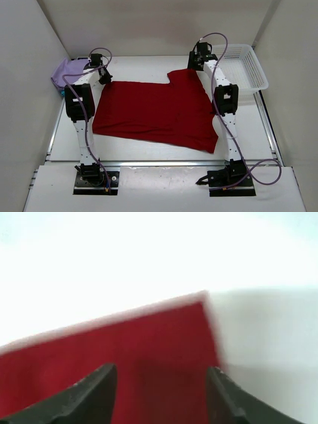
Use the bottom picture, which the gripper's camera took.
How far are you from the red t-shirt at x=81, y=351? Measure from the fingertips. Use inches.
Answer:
2.2 inches
